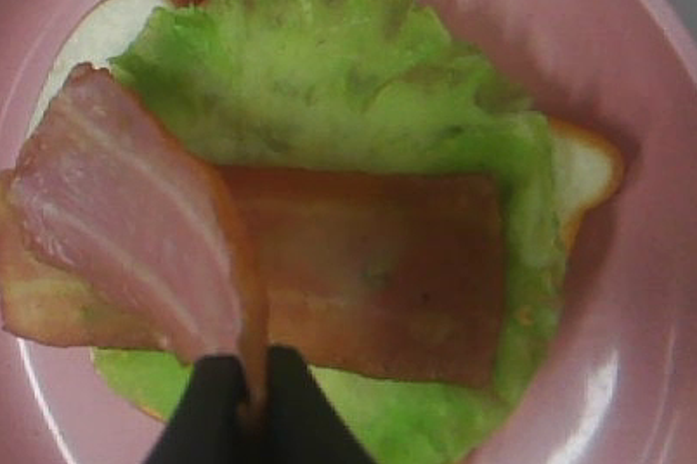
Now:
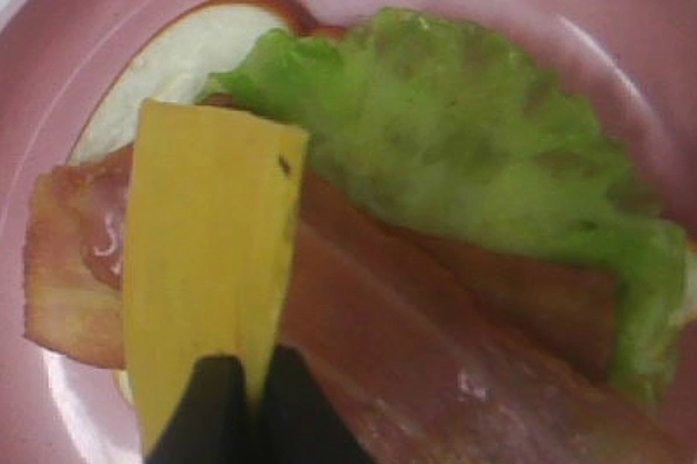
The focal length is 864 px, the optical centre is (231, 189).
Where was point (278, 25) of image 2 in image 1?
[160, 3]
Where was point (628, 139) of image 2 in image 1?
[511, 44]
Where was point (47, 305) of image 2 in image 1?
[15, 298]
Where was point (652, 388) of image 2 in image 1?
[550, 280]
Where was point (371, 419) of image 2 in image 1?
hidden
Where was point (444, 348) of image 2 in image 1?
[347, 275]
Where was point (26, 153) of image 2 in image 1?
out of view
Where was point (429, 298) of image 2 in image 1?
[325, 229]
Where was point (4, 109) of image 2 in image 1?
out of view
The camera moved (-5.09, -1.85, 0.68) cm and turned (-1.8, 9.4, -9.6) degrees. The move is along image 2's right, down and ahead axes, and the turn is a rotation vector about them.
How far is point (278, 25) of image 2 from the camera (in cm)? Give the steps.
Match in image 1: (160, 3)
Lens distortion: small
Without the rotation = (160, 3) rotated by (1.8, -9.4, 9.6) degrees = (49, -52)
Disparity in x = 49 - 278 = -229 px
Pixels from centre = 49 - 231 = -182 px
Depth = (focal length * move right - pixels from centre * move ahead) / disparity = (864 * (-5.09) - (-182) * 0.68) / (-229) = (-4397.76 - (-123.76)) / (-229) = -4274 / (-229) = 18.7 cm
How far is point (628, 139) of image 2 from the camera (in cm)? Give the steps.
Match in image 1: (511, 44)
Lens distortion: small
Without the rotation = (511, 44) rotated by (1.8, -9.4, 9.6) degrees = (384, 58)
Disparity in x = 384 - 628 = -244 px
Pixels from centre = 384 - 231 = 153 px
Depth = (focal length * move right - pixels from centre * move ahead) / disparity = (864 * (-5.09) - 153 * 0.68) / (-244) = (-4397.76 - 104.04) / (-244) = -4501.8 / (-244) = 18.4 cm
